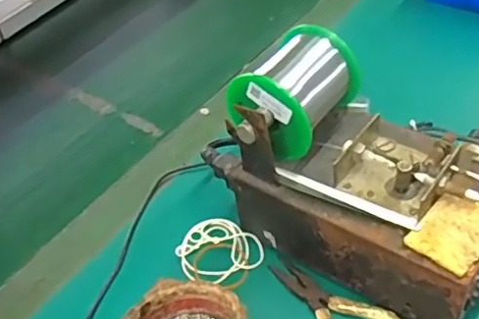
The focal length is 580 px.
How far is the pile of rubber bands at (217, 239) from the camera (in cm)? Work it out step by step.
Endpoints: (174, 252), (264, 252)
Physical span ≈ 7.1 cm
Span in pixels = 264 - 174 = 90 px
Depth = focal length · physical span / span in pixels = 580 · 7.1 / 90 = 45.8 cm
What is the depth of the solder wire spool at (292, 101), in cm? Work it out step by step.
Endpoints: (338, 37), (247, 143)
Physical span ≈ 10.0 cm
Span in pixels = √((338 - 247)² + (143 - 37)²) = 140 px
Depth = focal length · physical span / span in pixels = 580 · 10.0 / 140 = 41.4 cm
